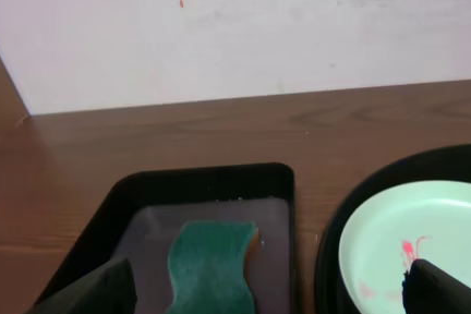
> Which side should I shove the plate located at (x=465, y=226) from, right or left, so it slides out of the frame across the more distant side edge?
Right
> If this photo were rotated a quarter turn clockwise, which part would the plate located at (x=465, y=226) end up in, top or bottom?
Bottom
